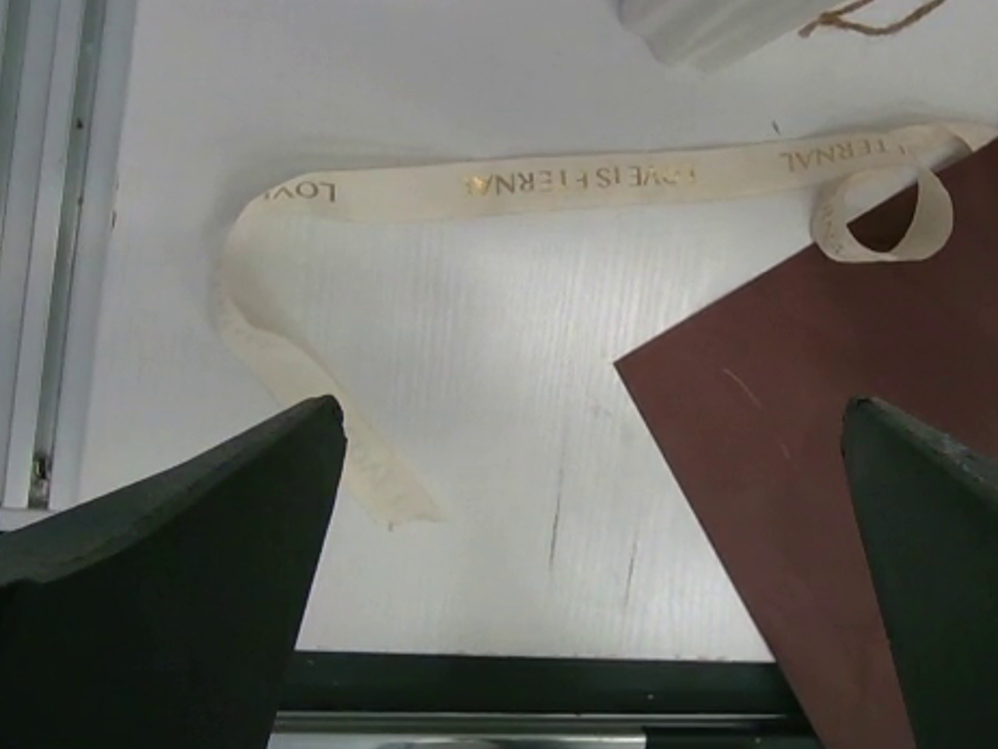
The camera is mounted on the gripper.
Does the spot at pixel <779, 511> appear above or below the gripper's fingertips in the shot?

below

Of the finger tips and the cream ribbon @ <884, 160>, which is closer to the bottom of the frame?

the finger tips

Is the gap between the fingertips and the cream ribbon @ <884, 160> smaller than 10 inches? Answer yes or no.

no

